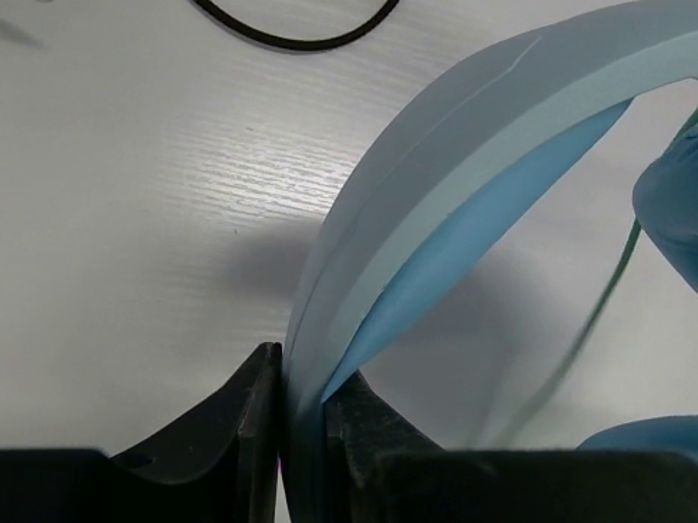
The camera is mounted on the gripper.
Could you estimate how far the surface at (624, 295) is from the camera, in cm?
About 29.9 cm.
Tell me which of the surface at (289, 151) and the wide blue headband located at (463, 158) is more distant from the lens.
The more distant is the surface at (289, 151).
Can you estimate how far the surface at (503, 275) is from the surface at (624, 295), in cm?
7.7 cm or so.
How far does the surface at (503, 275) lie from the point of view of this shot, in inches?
Around 10.7 in.
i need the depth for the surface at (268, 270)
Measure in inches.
9.0 in or so.
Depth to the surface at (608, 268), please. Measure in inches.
Depth: 11.6 in.
